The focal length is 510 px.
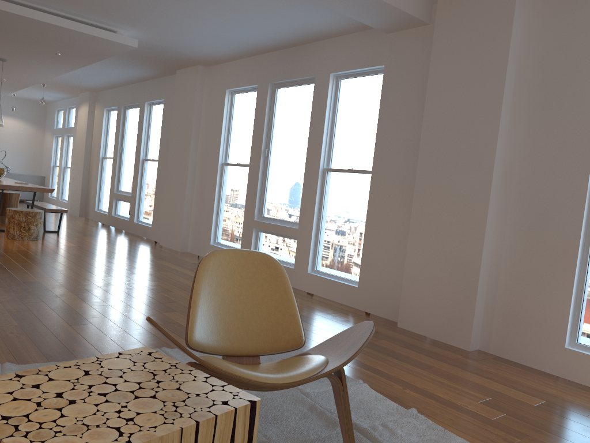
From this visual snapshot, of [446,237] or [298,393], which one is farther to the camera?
[446,237]

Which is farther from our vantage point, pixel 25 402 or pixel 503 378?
pixel 503 378

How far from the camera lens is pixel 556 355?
351cm

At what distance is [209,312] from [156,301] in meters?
2.17

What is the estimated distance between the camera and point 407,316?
4324 millimetres

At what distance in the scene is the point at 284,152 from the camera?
605 cm

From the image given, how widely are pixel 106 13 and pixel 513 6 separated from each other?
4.01 m

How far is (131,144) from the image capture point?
31.5 ft

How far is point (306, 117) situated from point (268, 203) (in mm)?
1147

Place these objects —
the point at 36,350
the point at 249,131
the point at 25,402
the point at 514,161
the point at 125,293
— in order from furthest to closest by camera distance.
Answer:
the point at 249,131
the point at 125,293
the point at 514,161
the point at 36,350
the point at 25,402

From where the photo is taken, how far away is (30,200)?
14009 millimetres

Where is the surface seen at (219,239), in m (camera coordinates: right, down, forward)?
(-1.05, 0.25, 7.06)

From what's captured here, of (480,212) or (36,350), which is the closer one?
(36,350)

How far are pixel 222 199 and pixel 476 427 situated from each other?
16.7ft

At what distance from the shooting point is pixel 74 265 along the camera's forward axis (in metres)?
5.55

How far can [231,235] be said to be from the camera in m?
6.83

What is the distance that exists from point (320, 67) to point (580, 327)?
3.54m

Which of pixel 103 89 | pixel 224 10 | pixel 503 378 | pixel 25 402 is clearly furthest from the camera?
pixel 103 89

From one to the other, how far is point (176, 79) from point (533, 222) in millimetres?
5896

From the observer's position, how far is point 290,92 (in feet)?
19.7

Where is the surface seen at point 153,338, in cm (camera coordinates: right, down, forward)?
(-92, 76, 334)

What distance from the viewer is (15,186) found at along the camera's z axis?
285 inches

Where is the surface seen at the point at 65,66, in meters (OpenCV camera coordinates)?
(-3.40, -2.30, 7.59)
